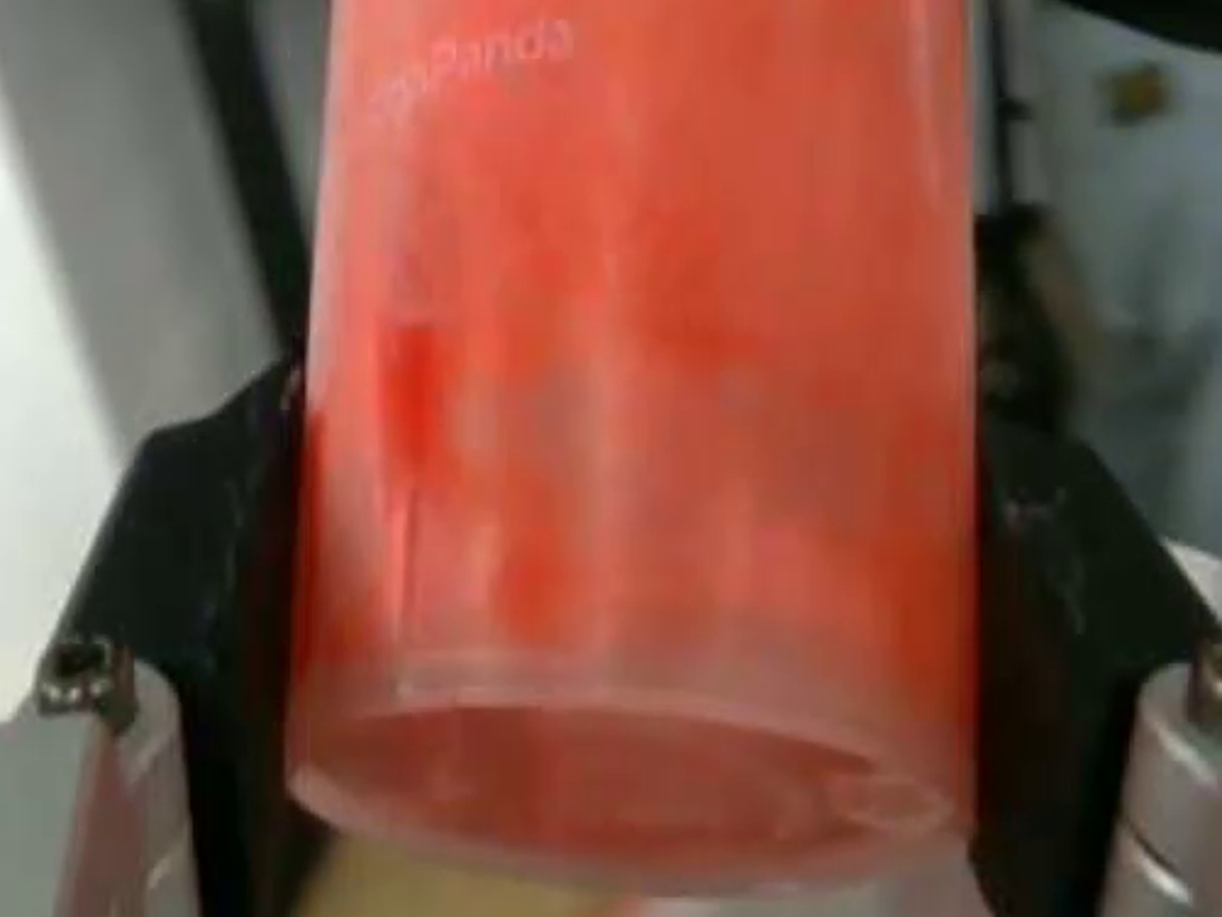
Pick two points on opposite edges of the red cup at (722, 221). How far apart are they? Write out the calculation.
Physical span ~ 5.8 cm
Endpoints: (320, 221), (969, 221)
Span in pixels = 969 - 320 = 649 px
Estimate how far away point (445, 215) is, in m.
0.096
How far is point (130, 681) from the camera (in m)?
0.082
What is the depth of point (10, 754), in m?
0.074
